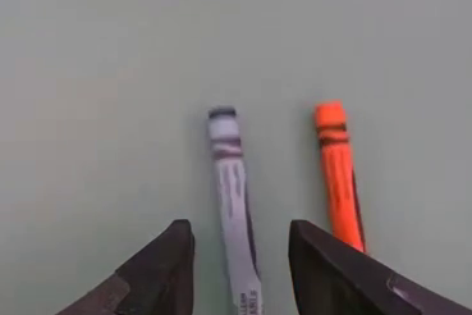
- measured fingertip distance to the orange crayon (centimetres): 5
